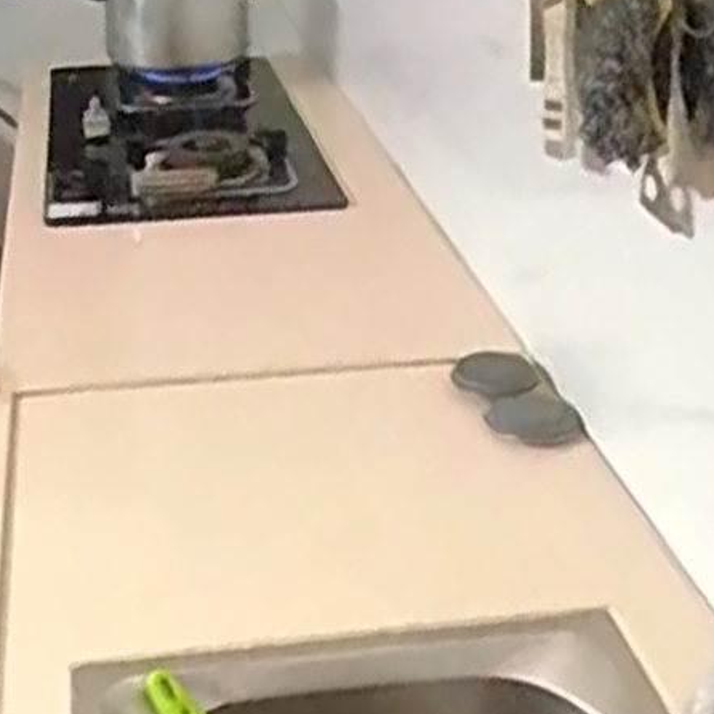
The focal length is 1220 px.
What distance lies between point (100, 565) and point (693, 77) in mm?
696

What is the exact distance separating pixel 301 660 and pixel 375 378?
0.368 m

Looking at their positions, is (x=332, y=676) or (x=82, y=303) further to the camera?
(x=82, y=303)

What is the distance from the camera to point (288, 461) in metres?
1.198

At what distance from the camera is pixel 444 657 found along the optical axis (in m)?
0.916

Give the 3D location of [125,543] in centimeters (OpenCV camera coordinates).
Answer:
(-22.3, 17.8, 117.8)

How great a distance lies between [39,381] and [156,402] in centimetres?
12.0

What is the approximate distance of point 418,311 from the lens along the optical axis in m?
1.444

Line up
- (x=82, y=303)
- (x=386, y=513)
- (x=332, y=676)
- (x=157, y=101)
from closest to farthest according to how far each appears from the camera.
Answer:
(x=332, y=676), (x=386, y=513), (x=82, y=303), (x=157, y=101)

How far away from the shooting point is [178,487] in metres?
1.203

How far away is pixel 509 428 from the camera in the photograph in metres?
1.150

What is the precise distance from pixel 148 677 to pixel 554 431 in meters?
0.444

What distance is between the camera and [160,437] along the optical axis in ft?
3.986

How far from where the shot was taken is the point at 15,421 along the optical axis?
1.127 m

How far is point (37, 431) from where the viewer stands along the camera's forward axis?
1197 millimetres

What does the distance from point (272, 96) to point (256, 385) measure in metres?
0.701

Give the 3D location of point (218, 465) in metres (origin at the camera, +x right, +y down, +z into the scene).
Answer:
(-0.137, 0.106, 1.209)

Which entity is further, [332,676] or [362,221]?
[362,221]

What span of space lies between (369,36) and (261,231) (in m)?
0.533

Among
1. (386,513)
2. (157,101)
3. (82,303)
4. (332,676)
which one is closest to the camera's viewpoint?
(332,676)

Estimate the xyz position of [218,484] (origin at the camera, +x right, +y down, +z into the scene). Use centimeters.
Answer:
(-13.6, 12.4, 120.3)

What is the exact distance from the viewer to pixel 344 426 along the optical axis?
1.198 m

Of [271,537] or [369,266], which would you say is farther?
[369,266]
